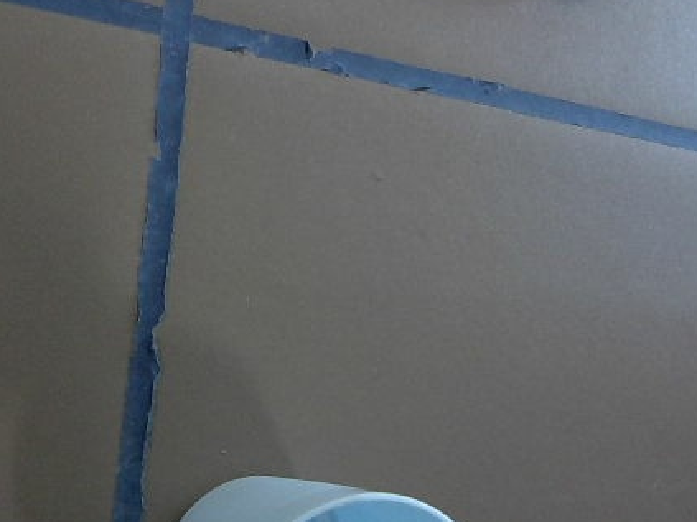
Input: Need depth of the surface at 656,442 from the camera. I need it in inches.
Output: The depth is 13.2 in.
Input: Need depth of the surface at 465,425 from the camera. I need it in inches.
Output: The depth is 11.5 in.
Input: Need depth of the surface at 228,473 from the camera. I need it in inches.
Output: The depth is 9.9 in.
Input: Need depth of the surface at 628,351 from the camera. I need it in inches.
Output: The depth is 13.1 in.
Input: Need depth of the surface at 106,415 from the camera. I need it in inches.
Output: The depth is 9.3 in.
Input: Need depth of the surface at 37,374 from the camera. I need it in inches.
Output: The depth is 8.9 in.
